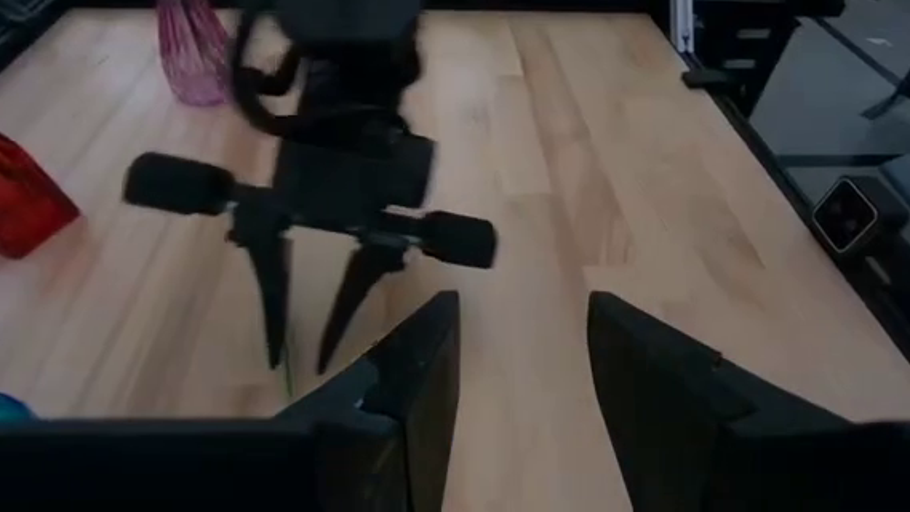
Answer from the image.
From the fingertips, the distance to the red vase at (19, 207) comes to 407 mm.
